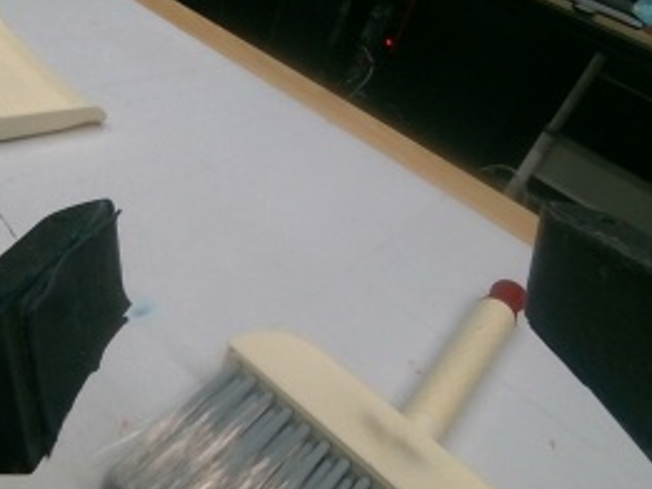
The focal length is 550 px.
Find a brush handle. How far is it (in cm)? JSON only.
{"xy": [490, 323], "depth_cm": 28.6}
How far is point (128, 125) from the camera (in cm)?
38.2
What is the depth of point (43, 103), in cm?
37.5
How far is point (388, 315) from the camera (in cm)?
30.2
